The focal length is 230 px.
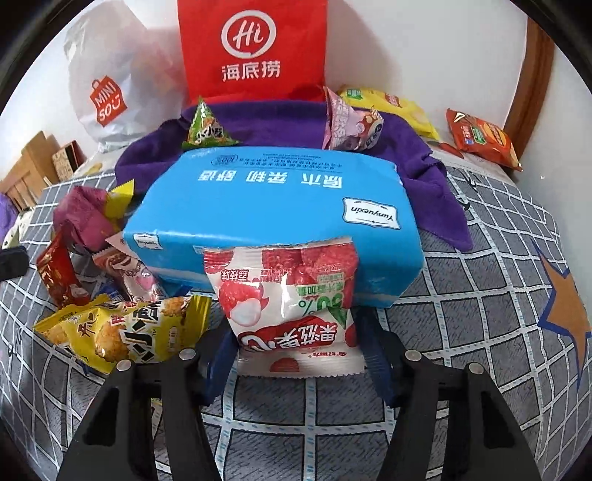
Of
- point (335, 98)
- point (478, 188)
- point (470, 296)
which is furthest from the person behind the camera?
point (478, 188)

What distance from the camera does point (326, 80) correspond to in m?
0.344

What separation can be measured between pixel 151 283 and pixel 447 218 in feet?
0.742

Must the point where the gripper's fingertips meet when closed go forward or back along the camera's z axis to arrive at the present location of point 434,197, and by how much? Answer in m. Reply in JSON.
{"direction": "forward", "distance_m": 0.026}

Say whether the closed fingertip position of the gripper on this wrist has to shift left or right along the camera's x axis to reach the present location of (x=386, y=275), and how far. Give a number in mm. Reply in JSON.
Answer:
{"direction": "right", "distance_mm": 37}

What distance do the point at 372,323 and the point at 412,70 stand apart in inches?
18.55

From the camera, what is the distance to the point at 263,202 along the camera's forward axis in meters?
0.103

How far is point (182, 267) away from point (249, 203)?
5.2cm

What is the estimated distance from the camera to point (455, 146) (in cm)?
32.2

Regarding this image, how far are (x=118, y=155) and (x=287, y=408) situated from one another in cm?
44.4

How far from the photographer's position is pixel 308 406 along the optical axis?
98 millimetres

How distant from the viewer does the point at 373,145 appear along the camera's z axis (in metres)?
0.245

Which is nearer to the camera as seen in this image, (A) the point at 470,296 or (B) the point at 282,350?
(B) the point at 282,350

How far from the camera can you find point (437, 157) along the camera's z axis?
0.881ft

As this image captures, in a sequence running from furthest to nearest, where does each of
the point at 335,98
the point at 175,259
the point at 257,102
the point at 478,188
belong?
the point at 257,102 > the point at 478,188 > the point at 335,98 > the point at 175,259

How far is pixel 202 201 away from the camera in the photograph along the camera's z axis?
104 millimetres

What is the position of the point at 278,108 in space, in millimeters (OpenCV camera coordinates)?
(-34, -215, 295)

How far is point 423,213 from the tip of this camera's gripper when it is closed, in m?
0.125

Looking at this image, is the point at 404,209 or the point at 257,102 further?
the point at 257,102

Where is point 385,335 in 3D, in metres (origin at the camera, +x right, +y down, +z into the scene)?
(0.035, 0.034, 0.085)

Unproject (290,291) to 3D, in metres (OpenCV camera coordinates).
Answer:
(-0.004, 0.015, 0.086)

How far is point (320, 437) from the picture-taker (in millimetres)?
85

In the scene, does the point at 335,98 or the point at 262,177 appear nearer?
the point at 262,177

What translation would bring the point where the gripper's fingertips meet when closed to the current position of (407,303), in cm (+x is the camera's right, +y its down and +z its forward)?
(6.7, -0.4, 0.4)

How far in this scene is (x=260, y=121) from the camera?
301 mm

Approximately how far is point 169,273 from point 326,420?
121mm
